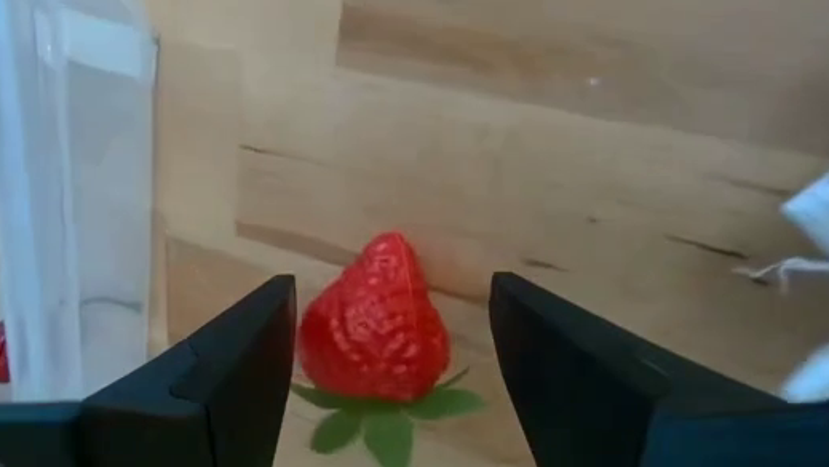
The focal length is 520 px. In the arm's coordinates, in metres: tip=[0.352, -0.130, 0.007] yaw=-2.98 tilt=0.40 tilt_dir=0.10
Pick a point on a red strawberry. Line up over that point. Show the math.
Red strawberry: at (374, 339)
Spot straight below the gripper: (395, 297)
Offset right in the image ~ -0.002 m
Offset up in the image ~ -0.006 m
Image right, in the arm's axes = (cos(yaw), sin(yaw)) = (cos(-2.98), sin(-2.98)) = (-0.987, -0.161)
Image up, in the arm's axes = (-sin(yaw), cos(yaw)) = (0.161, -0.987)
Move = offset right * image right + offset up * image up = -0.002 * (-0.987, -0.161) + (-0.006) * (0.161, -0.987) = (0.001, 0.006) m
Goal = tip + move = (0.352, -0.130) + (0.001, 0.006) = (0.353, -0.124) m
Distance to move = sqrt(0.001**2 + 0.006**2) = 0.006 m
Lined up already (within 0.02 m)? 0.006 < 0.02, so yes
